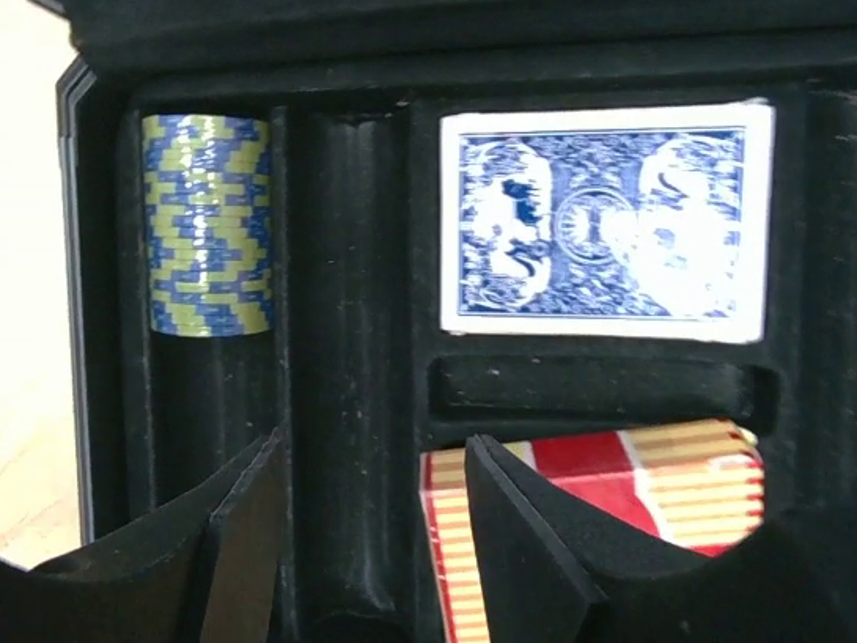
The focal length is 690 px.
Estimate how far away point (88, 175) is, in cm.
20.9
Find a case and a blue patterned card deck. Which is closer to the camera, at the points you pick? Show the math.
Case: at (838, 2), depth: about 15.7 cm
Blue patterned card deck: at (603, 233), depth: about 19.6 cm
Depths: 15.7 < 19.6
Closer: case
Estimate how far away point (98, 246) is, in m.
0.213
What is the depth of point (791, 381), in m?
0.190
